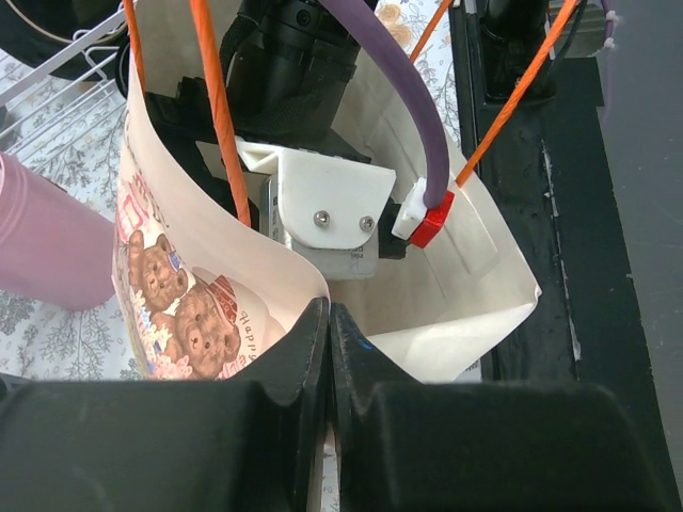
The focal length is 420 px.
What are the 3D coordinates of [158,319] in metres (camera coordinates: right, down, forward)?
(-0.079, 0.027, 0.187)

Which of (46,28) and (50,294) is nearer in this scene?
(50,294)

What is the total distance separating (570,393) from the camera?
0.110ft

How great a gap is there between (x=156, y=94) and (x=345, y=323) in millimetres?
171

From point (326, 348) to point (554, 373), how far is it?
31.7 cm

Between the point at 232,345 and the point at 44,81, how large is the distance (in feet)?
1.972

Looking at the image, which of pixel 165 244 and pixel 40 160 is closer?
pixel 165 244

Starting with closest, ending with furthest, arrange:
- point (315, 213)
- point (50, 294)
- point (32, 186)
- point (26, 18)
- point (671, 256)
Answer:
1. point (315, 213)
2. point (32, 186)
3. point (671, 256)
4. point (50, 294)
5. point (26, 18)

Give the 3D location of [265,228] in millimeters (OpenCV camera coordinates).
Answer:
(-26, -12, 163)

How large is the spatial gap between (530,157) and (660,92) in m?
0.148

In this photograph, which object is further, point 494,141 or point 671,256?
point 494,141

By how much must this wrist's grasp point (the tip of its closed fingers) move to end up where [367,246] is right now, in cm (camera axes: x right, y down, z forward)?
(1.4, -2.3, 0.6)

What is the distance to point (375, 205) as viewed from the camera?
0.513 ft

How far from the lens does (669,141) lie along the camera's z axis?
39.8cm

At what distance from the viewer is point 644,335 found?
345 millimetres

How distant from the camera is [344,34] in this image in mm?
184

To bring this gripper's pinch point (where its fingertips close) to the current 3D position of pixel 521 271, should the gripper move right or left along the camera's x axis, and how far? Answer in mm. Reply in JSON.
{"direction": "right", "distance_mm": 81}

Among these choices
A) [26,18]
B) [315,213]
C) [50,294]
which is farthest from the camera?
[26,18]

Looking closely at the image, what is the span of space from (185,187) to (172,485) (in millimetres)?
139

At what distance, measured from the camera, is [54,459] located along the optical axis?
3.0 centimetres

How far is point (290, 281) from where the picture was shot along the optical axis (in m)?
0.147

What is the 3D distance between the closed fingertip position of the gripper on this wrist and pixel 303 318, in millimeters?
29

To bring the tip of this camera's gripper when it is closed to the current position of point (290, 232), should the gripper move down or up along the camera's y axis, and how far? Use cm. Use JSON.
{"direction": "up", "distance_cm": 2.8}

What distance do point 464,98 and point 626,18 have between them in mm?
199

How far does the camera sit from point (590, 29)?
1.483ft

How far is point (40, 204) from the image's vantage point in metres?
0.334

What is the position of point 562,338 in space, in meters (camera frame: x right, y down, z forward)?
(0.196, 0.067, 0.354)
